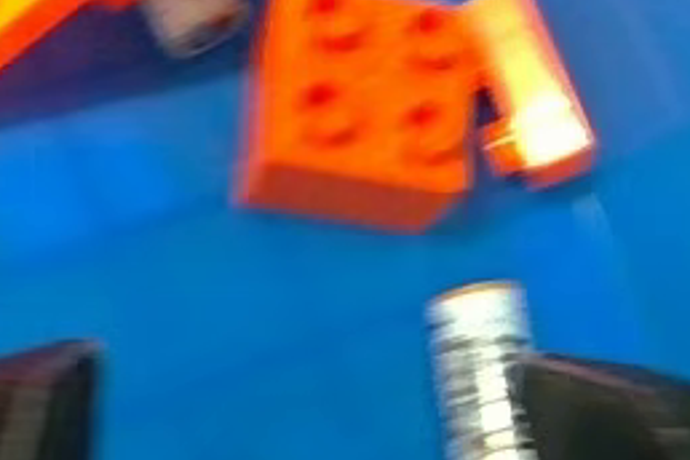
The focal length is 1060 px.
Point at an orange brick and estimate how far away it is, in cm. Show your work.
Location: (365, 70)
Edges: (254, 86), (473, 123)
Span in pixels = √((473 − 254)² + (123 − 86)²) = 222 px
Actual span ≈ 3.4 cm
Distance from the camera = focal length × actual span ÷ span in pixels = 1060 × 3.4 ÷ 222 = 16.2 cm
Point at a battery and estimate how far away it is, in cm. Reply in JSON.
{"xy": [477, 324], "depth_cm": 15.8}
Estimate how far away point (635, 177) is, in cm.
16.1
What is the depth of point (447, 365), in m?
0.161
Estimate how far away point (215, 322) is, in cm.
15.9
